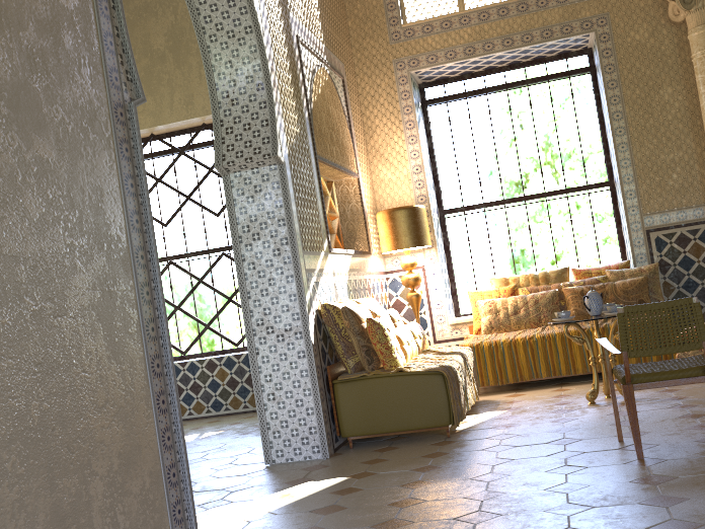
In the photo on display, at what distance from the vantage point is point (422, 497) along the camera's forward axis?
693cm

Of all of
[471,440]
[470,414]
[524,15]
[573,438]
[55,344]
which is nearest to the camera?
[55,344]

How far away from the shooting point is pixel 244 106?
9.40 metres

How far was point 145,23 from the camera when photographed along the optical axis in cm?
1510

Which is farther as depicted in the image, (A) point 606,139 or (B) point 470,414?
(A) point 606,139

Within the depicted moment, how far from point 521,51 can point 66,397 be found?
430 inches

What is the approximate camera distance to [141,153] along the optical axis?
234 inches

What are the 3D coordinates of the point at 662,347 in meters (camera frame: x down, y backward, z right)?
(0.65, -7.15, 2.44)

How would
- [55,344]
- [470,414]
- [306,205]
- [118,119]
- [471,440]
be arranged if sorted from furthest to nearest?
[470,414] > [306,205] > [471,440] > [118,119] > [55,344]

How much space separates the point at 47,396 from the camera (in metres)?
4.48

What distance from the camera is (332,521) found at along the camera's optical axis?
6577mm

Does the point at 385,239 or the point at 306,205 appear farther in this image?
the point at 385,239

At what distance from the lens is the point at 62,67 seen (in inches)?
204

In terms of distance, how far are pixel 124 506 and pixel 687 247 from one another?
1034 centimetres

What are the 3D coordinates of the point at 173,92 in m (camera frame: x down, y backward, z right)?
(-2.88, -14.99, -3.01)

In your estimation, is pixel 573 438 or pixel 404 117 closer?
pixel 573 438

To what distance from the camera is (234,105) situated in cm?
943

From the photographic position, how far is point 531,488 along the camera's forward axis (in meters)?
6.69

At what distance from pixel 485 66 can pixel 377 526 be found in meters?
9.91

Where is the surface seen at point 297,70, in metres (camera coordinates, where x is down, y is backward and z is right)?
(-2.30, -10.63, -0.66)

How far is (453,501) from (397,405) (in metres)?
2.80

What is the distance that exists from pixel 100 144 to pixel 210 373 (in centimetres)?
971

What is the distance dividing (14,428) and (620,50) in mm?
11484
